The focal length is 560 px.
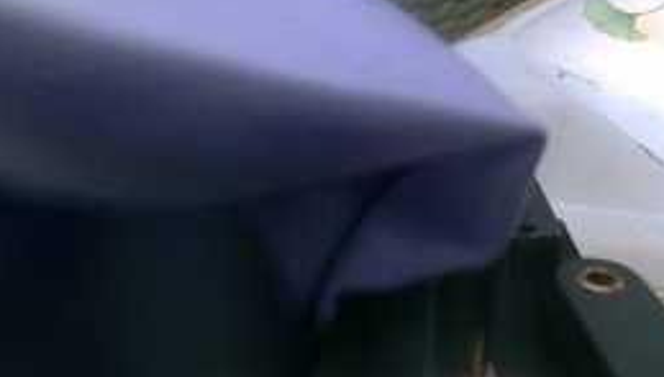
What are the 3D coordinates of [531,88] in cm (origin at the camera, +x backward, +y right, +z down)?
(-30.9, 11.6, -5.8)

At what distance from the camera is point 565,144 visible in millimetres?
275

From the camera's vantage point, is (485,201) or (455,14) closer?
(485,201)

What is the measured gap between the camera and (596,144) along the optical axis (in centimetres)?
27.0

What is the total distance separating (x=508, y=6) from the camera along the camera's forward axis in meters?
0.366

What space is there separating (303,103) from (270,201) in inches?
0.59

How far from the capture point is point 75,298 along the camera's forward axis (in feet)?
0.245

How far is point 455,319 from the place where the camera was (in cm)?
7.8

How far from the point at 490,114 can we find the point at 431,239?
0.019 meters

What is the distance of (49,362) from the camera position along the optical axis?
0.077 m

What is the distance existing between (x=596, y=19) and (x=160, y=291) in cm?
34.9

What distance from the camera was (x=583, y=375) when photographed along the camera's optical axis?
0.059 m

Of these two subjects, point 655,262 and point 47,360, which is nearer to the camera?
point 47,360

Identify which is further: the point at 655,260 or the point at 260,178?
the point at 655,260

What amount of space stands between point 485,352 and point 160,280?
47 millimetres

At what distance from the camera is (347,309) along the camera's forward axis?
0.228ft

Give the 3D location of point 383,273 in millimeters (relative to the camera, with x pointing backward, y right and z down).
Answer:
(-74, 7, 11)

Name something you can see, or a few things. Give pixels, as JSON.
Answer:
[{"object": "lavender cloth", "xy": [126, 42]}]
